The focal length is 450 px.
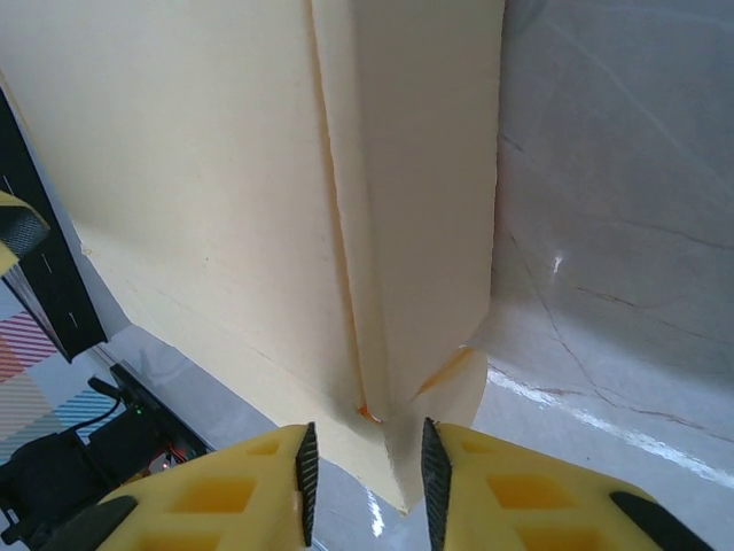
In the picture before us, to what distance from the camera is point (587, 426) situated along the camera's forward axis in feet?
0.36

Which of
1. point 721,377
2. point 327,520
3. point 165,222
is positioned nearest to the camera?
point 721,377

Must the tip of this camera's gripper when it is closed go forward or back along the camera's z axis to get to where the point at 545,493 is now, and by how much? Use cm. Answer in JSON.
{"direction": "back", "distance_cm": 2.5}

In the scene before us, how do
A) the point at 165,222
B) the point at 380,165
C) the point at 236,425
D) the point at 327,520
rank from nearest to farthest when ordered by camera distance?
the point at 380,165, the point at 165,222, the point at 327,520, the point at 236,425

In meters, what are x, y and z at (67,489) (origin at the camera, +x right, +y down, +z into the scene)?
(-0.267, 0.192, 0.404)

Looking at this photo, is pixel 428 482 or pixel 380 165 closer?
pixel 380 165

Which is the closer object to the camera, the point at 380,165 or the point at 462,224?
the point at 380,165

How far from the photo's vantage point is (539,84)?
0.259 ft

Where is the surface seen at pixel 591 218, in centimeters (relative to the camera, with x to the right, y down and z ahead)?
(4.3, -1.1, 8.4)

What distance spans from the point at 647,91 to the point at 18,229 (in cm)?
22.7

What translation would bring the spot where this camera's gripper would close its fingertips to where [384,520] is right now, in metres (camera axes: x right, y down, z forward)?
(0.010, 0.084, 0.127)

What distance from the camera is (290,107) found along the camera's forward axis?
0.06m

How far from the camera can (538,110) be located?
81 millimetres

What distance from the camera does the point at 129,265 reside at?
156 millimetres

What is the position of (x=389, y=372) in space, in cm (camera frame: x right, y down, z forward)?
(0.5, 1.7, 7.9)

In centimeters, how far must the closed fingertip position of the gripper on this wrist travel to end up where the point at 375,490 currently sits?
2.1

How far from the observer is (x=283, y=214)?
0.07 meters

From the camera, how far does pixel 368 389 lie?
0.08m

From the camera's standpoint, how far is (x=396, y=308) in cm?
7.5

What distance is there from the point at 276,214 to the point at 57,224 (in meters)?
0.40

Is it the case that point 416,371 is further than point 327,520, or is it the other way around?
point 327,520

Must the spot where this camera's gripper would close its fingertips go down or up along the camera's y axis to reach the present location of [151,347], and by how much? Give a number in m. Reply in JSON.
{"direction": "down", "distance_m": 0.024}

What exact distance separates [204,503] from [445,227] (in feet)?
0.20

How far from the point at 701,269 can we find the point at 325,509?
256mm

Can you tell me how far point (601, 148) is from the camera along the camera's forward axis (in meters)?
0.08

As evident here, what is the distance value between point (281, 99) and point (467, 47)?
0.03 meters

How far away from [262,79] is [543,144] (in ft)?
0.17
